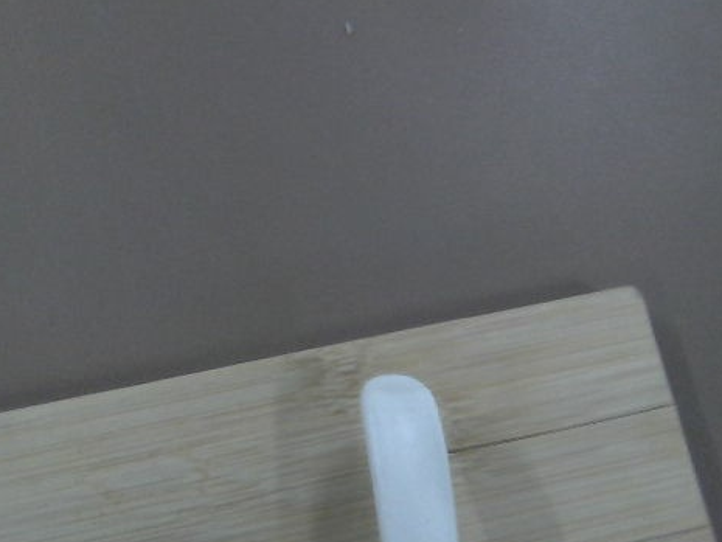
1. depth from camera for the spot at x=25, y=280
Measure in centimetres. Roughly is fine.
Roughly 21 cm
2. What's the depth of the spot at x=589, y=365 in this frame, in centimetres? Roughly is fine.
Roughly 19 cm
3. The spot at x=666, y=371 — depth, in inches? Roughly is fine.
Roughly 8 in
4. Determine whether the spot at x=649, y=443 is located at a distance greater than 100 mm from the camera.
Yes
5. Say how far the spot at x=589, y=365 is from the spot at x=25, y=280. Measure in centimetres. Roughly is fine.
Roughly 16 cm
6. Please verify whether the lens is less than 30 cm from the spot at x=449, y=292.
Yes
